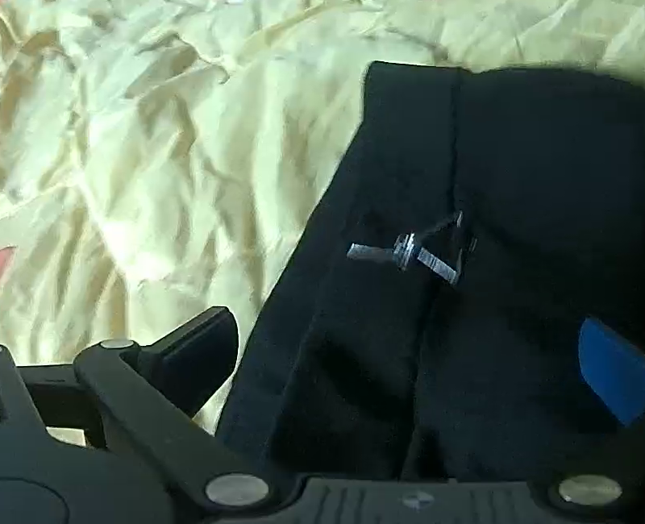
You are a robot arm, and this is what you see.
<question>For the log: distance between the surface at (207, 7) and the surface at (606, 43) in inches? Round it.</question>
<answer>The segment joining the surface at (207, 7) and the surface at (606, 43) has a length of 11 inches.</answer>
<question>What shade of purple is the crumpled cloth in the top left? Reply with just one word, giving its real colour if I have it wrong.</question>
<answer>Yellow</answer>
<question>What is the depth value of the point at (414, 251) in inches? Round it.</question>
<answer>In camera coordinates, the point at (414, 251) has a depth of 9 inches.</answer>
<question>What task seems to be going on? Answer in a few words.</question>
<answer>Probably handling a piece of fabric</answer>
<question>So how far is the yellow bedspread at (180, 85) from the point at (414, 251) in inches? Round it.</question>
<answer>Taking depth into account, the yellow bedspread at (180, 85) and the point at (414, 251) are 8 inches apart.</answer>
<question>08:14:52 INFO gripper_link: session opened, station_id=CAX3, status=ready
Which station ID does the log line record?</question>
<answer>The station ID in the log is CAX3.</answer>
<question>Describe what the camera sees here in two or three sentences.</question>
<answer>A piece of black fabric with a seam lies on a wrinkled, pale yellow cloth. A small, shiny, knotted strip sits on the black fabric near the seam. Dark gripper parts run along the bottom, and a blue piece shows at the right edge.</answer>
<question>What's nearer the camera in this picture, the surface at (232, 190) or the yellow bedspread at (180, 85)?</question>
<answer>Between the surface at (232, 190) and the yellow bedspread at (180, 85), the one closer to the camera is the surface at (232, 190).</answer>
